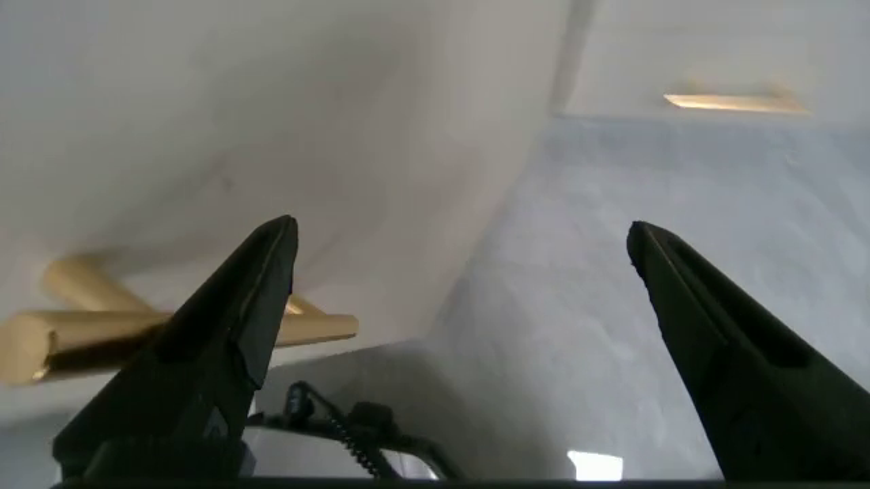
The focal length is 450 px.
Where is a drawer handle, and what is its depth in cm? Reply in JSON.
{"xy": [780, 103], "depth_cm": 57.7}
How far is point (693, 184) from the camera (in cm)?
76.0
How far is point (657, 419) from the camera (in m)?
0.694
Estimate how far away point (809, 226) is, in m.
0.716
